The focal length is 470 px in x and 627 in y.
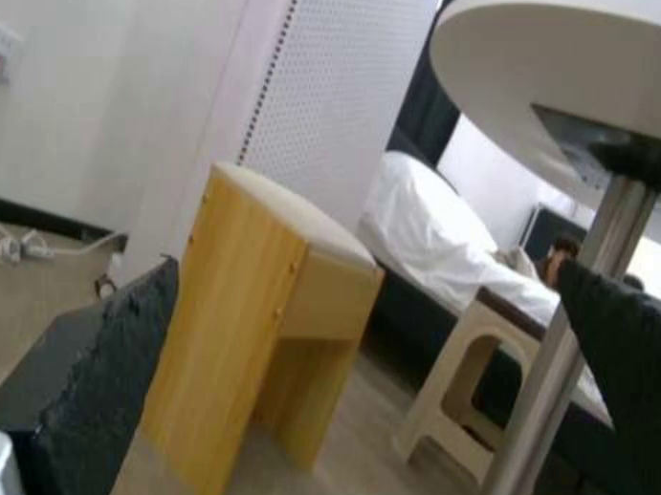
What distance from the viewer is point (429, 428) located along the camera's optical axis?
4.367ft

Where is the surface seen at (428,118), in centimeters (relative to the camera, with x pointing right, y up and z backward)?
(53.5, 53.2, -257.7)

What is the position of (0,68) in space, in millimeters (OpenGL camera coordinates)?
(-821, 334, -1165)

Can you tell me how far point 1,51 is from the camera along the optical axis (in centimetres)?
115.4

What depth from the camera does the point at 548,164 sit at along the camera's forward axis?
0.926m

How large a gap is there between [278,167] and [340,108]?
19.2cm

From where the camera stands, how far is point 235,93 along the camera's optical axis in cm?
97.8

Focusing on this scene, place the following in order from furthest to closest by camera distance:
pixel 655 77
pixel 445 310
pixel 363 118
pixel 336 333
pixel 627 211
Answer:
pixel 445 310, pixel 363 118, pixel 336 333, pixel 627 211, pixel 655 77

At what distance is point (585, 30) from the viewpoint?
506 millimetres

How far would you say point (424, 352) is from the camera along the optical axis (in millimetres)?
1981

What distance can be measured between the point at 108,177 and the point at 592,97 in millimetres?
1320

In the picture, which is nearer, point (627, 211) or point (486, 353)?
point (627, 211)

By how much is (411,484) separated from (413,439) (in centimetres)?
21.8

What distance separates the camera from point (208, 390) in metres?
0.771

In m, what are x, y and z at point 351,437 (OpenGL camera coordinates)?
(0.049, -0.337, -1.081)

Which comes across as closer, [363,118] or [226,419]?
[226,419]

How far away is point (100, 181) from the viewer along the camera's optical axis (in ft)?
4.681

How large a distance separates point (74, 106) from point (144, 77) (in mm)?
210

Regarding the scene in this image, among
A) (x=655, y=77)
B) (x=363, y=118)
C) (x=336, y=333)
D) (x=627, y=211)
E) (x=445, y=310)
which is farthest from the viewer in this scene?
(x=445, y=310)

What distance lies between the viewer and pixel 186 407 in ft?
2.562

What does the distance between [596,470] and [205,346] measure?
4.657 feet

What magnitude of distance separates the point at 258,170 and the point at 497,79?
19.70 inches

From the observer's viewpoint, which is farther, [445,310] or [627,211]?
[445,310]
